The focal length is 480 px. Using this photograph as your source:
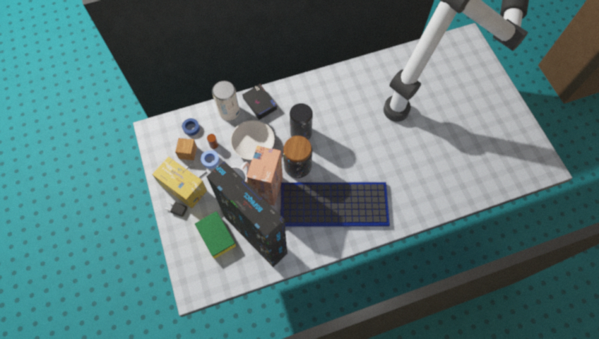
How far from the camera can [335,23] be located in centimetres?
177.8

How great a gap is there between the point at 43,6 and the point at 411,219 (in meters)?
2.252

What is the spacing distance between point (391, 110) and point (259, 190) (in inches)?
18.85

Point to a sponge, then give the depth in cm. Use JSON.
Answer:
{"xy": [215, 234], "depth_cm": 129.4}

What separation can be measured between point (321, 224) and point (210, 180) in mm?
384

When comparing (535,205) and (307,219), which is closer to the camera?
(307,219)

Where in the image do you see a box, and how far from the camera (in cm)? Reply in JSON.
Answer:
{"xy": [259, 102], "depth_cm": 146.8}

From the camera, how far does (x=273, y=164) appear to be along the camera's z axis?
1.221 meters

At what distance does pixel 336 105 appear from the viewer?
149.4cm

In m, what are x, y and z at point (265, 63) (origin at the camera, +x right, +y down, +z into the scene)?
(-0.129, -0.407, 1.848)

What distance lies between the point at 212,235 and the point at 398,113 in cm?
64.7

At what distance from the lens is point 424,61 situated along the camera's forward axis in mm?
1262

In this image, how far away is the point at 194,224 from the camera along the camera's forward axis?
1.338 metres

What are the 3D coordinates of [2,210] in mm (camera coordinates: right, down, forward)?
(-1268, 176, 2059)

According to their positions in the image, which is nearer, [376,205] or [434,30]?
[434,30]

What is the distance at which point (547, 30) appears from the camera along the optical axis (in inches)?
96.49

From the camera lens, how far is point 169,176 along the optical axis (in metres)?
1.315

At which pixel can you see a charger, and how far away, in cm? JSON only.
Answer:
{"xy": [177, 209], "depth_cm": 133.9}

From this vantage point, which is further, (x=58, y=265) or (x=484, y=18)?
(x=58, y=265)

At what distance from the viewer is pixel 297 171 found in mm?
1341
